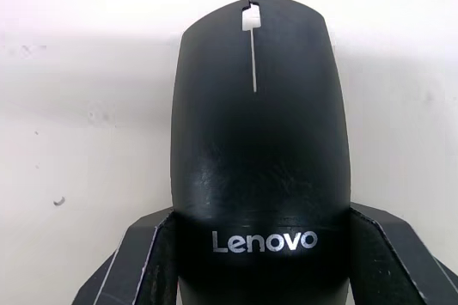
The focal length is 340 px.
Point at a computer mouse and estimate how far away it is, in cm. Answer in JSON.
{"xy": [260, 166], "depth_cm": 8.5}
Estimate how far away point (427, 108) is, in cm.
13.0
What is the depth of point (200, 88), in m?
0.100
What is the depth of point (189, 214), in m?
0.087
